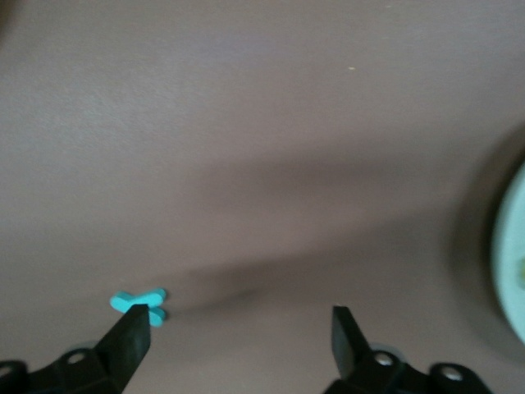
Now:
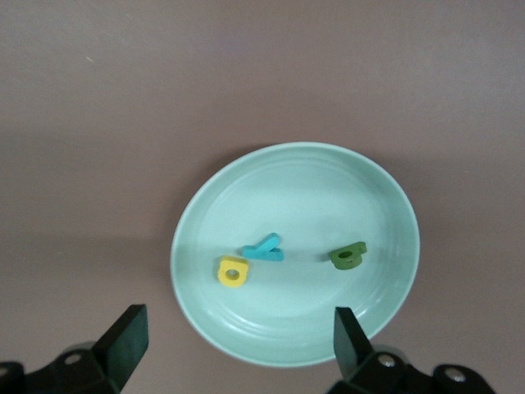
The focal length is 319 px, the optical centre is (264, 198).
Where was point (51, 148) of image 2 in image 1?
[320, 183]
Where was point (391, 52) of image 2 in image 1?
out of view
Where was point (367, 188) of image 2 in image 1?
out of view
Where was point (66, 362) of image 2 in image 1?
on the gripper
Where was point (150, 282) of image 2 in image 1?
[445, 313]
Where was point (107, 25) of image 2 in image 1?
[366, 24]
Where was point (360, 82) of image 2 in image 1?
out of view
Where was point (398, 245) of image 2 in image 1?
out of view
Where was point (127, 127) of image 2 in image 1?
[401, 134]
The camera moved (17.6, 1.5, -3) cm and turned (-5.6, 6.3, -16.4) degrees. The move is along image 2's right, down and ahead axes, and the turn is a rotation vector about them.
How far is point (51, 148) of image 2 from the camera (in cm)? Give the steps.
Same point in image 1: (320, 183)
Lens distortion: small
With the camera's turn undone = (320, 183) rotated by (5.6, -6.3, 16.4) degrees = (291, 164)
Parallax in x = 291 - 51 = 240 px
Pixels from centre = 291 - 264 = 27 px
Depth = (focal length × move right - pixels from centre × move ahead) / parallax = (319 × 17.6 - 27 × (-3)) / 240 = (5614.4 - (-81)) / 240 = 5695.4 / 240 = 23.7 cm
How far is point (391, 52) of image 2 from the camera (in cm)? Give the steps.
Same point in image 1: out of view, so can't triangulate
Depth ≈ 23.4 cm
